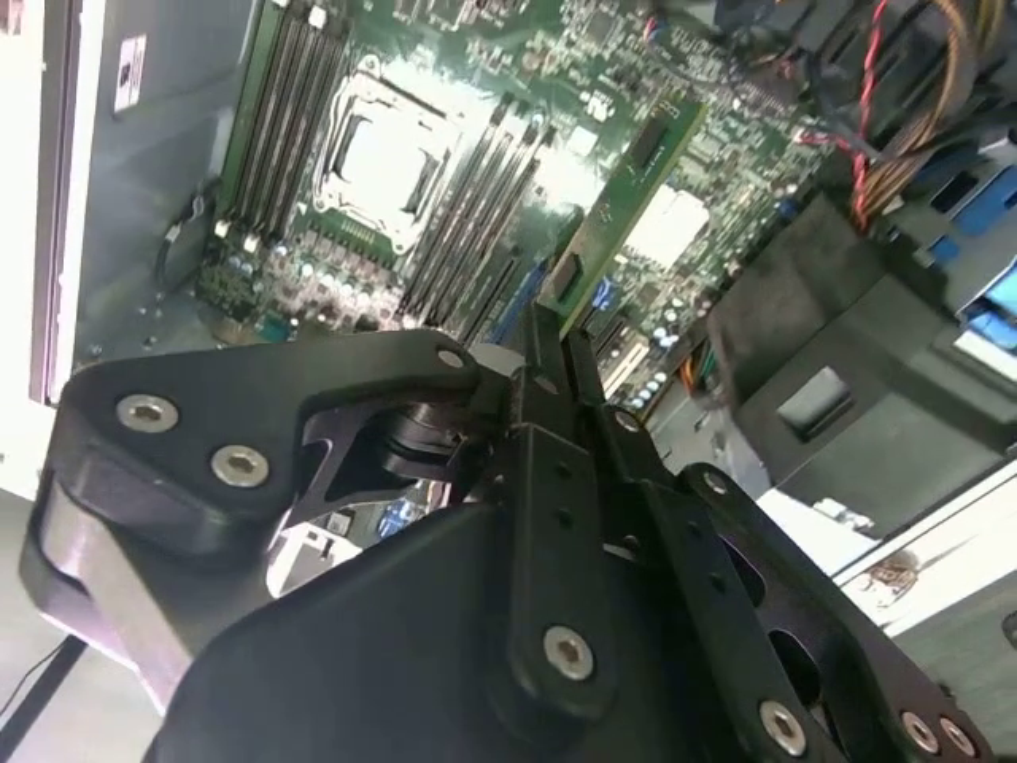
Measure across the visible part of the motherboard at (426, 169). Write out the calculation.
Real span ~ 32.6 cm
Opposite edges: (233, 137), (767, 227)
Span in pixels = sqrt((767 - 233)**2 + (227 - 137)**2) = 542 px
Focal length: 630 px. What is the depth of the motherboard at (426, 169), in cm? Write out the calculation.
Distance from the camera = focal length * real span / span in pixels = 630 * 32.6 / 542 = 37.9 cm
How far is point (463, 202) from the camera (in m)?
0.386
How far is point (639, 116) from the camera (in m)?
0.346
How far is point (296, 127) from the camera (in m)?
0.372
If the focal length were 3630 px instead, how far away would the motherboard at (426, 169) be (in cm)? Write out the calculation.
Distance from the camera = focal length * real span / span in pixels = 3630 * 32.6 / 542 = 218.3 cm
